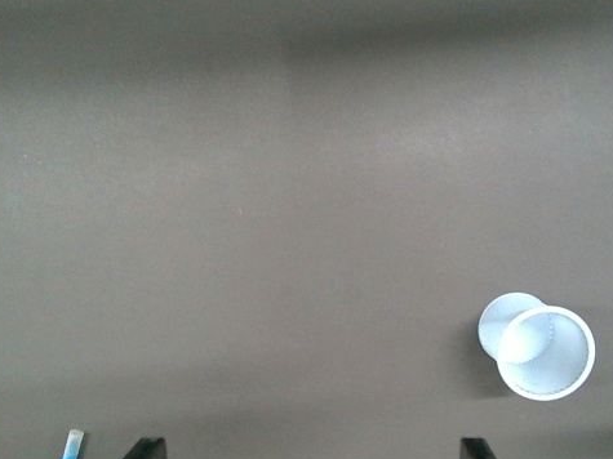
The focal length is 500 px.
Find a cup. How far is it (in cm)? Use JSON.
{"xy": [541, 343], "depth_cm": 55.0}
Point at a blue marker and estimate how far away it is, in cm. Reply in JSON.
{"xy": [72, 442], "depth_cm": 57.8}
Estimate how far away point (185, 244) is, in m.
0.547
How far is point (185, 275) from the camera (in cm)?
55.1
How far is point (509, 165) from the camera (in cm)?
53.1
